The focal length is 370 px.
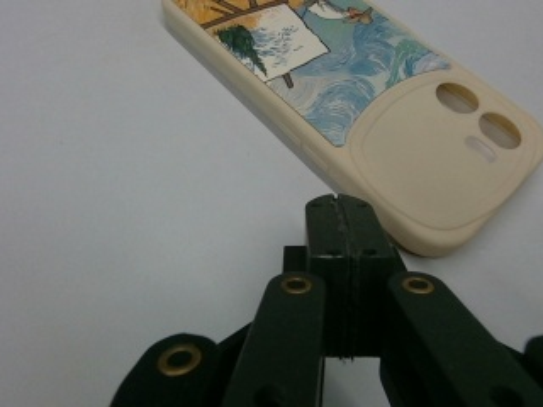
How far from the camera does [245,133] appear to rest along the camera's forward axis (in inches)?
5.78

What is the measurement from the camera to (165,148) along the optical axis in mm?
142

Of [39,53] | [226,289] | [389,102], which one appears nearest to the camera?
[226,289]

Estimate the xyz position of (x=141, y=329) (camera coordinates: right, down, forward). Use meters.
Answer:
(-0.037, 0.037, 0.110)

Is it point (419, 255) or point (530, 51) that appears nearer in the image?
point (419, 255)

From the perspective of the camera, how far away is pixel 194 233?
125mm

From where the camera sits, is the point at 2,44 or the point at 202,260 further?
the point at 2,44

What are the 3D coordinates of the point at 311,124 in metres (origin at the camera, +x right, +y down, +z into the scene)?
(0.015, -0.029, 0.137)

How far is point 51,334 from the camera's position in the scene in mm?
110

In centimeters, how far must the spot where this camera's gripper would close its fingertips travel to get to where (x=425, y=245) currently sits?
3.3

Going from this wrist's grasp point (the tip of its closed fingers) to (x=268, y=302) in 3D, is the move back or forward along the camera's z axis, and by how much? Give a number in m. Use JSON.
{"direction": "back", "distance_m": 0.044}

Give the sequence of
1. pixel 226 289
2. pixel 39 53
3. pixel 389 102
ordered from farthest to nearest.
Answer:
pixel 39 53
pixel 389 102
pixel 226 289

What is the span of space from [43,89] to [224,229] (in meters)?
0.097

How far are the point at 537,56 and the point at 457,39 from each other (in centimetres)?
4.2

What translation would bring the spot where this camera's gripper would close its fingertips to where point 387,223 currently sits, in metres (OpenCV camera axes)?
(0.021, -0.002, 0.011)

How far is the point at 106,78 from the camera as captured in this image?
15.8 cm

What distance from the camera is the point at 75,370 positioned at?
4.14 inches

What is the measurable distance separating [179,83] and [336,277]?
0.385 ft

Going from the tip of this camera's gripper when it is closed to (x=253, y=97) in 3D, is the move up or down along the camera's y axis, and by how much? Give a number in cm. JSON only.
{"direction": "up", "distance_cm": 5.1}

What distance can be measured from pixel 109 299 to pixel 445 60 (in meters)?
0.160

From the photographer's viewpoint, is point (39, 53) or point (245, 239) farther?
point (39, 53)

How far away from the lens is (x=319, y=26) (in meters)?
0.162

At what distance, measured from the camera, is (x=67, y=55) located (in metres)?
0.164

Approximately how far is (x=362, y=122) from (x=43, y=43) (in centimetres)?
14.1

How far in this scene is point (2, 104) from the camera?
0.492 feet

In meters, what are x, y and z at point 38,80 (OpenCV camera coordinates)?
(-0.094, -0.050, 0.156)
